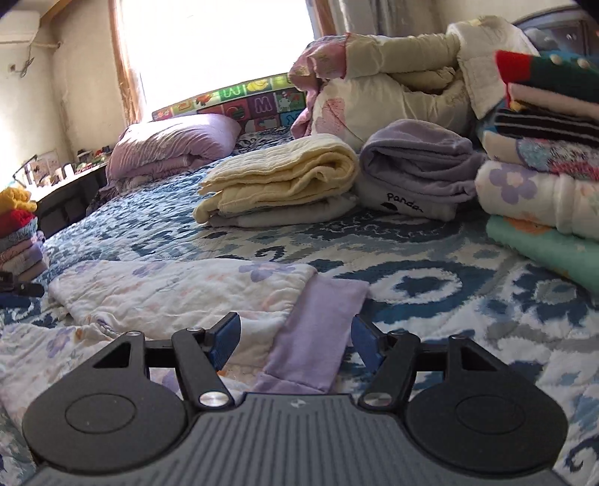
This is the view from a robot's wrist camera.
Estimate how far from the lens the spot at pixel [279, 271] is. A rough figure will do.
9in
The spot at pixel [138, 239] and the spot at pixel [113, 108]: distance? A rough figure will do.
70in
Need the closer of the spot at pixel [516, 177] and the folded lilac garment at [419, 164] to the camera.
The spot at pixel [516, 177]
